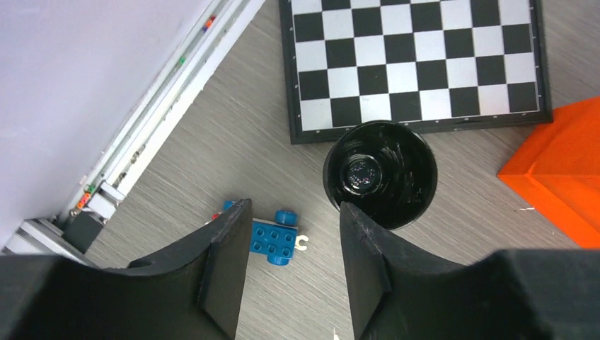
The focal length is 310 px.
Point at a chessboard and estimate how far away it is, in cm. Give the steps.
Position in the image: (428, 64)
Opposite edges: (286, 72), (544, 51)
Size in the image = √((544 - 286)² + (72 - 51)²) = 259 px
Actual size ≈ 31.2 cm
Distance = focal length × actual size / size in the image = 310 × 31.2 / 259 = 37.3 cm
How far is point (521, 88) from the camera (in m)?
0.364
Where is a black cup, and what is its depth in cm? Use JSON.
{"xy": [380, 168], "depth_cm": 33.0}
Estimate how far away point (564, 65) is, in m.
0.384
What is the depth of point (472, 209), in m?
0.382
